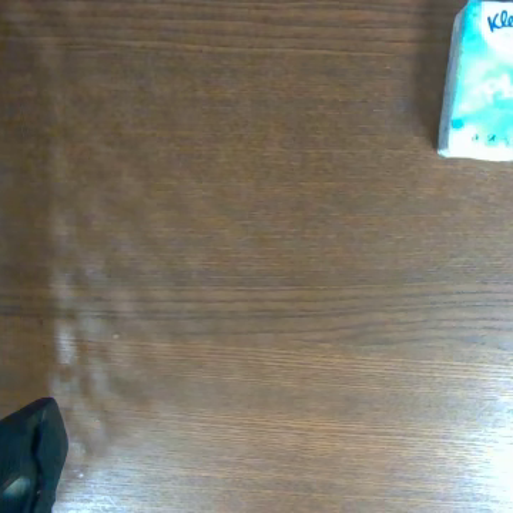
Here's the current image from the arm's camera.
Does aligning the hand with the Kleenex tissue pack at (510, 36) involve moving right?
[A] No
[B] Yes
B
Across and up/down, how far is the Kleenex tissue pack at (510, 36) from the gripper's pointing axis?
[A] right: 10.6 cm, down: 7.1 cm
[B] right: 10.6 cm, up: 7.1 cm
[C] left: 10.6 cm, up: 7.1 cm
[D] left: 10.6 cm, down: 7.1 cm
B
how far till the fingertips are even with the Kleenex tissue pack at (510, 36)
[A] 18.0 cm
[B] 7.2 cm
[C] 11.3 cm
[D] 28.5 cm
A
